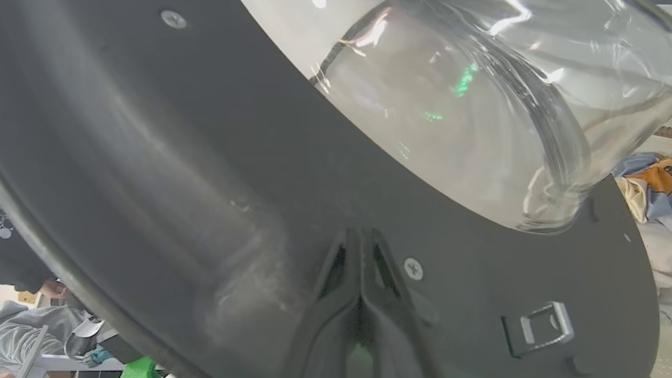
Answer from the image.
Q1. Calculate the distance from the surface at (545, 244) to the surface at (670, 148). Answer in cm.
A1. 36.8 centimetres

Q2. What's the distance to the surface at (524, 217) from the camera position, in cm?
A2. 15.8 centimetres

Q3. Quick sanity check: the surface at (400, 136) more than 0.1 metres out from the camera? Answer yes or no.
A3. yes

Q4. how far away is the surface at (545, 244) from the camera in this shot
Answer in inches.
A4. 6.4 inches

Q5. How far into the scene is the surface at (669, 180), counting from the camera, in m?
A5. 0.385 metres

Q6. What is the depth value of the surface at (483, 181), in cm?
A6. 15.3 centimetres

